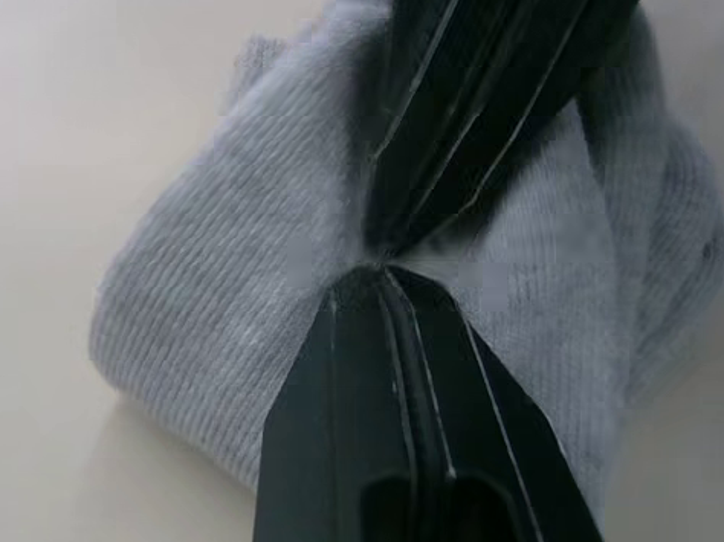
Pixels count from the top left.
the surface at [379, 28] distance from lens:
10 centimeters
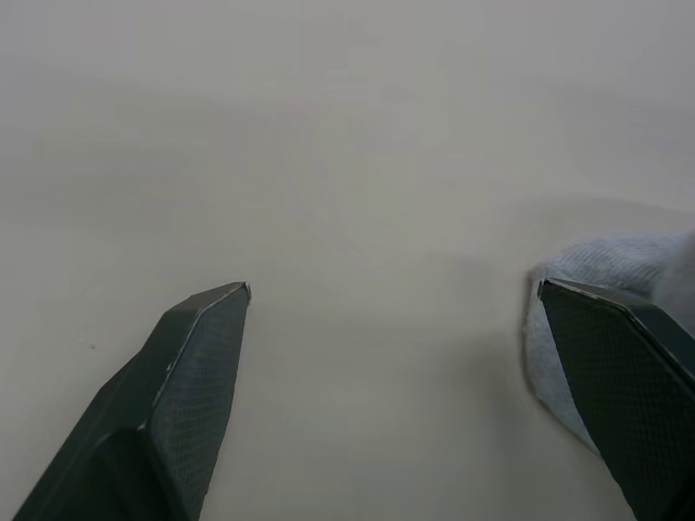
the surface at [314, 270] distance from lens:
11 centimeters
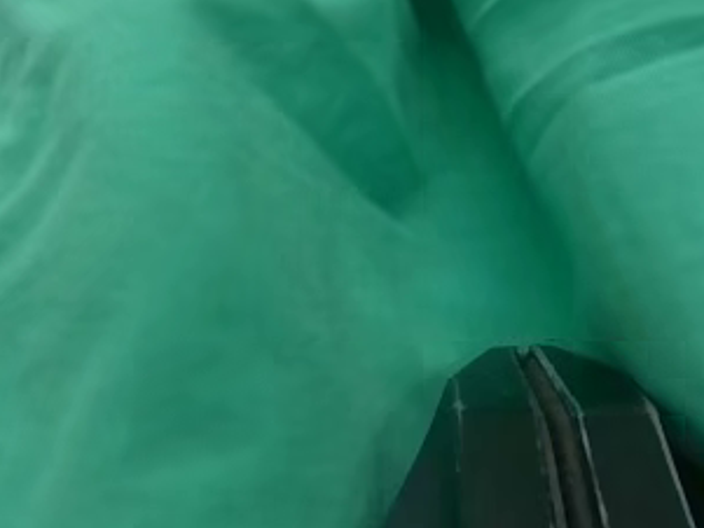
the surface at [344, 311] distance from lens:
9 centimeters
